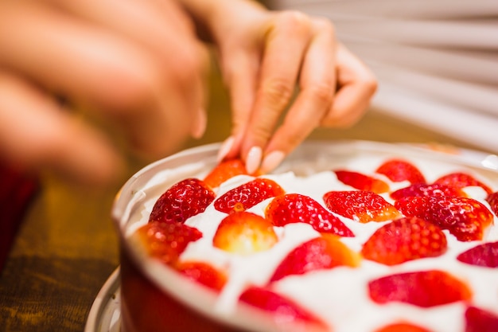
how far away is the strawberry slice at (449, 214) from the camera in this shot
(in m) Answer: Approximately 0.253 m
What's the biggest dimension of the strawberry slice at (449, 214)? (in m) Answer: Approximately 0.035 m
